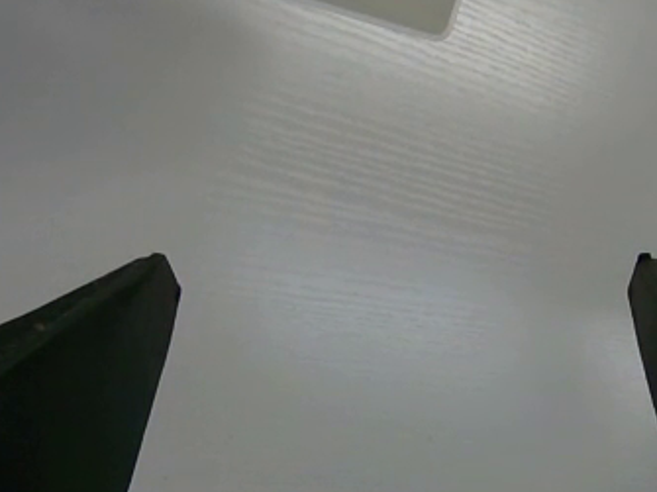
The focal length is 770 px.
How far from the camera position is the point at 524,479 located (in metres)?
0.43

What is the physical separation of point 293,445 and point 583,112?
207 millimetres

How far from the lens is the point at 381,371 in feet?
1.22

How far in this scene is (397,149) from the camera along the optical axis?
1.073 ft

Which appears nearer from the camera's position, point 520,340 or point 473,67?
point 473,67

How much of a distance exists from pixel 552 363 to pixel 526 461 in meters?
0.06

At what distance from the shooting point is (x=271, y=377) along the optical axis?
1.169 feet

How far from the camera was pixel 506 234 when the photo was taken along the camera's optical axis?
1.176ft

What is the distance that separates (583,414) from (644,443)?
5.6 centimetres

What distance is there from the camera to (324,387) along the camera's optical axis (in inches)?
14.40

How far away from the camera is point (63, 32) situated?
0.28 m

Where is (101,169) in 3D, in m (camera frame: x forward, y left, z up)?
(0.300, 0.084, 0.029)

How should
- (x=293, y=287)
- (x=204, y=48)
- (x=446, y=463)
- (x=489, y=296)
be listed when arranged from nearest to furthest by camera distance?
(x=204, y=48) < (x=293, y=287) < (x=489, y=296) < (x=446, y=463)

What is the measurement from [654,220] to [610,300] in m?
0.05

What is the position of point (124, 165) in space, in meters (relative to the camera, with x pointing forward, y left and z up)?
(0.301, 0.076, 0.031)

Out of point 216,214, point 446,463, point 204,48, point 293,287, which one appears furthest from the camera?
point 446,463

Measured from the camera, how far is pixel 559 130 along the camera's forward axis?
0.34 m

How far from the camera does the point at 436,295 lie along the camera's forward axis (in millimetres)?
362

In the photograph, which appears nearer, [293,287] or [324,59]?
[324,59]

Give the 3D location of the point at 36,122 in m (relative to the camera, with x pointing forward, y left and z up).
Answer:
(0.287, 0.104, 0.045)

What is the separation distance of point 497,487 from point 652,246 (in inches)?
6.14

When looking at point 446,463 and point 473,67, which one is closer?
point 473,67

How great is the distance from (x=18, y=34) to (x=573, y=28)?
0.22 m
